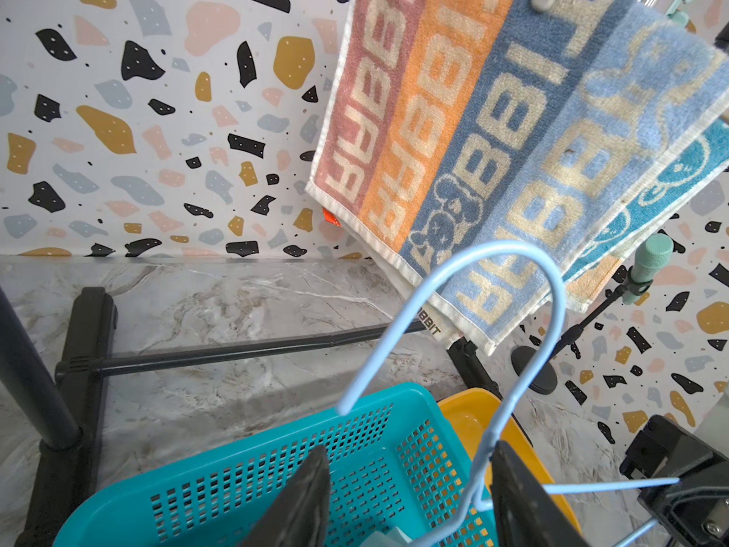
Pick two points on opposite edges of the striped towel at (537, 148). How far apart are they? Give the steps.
Actual size ~ 27.5 cm
Endpoints: (320, 134), (678, 158)
Apparent size = sqrt((678 - 320)**2 + (158 - 134)**2) = 359 px
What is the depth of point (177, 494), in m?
0.27
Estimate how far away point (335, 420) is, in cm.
34.5
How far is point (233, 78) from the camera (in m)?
0.40
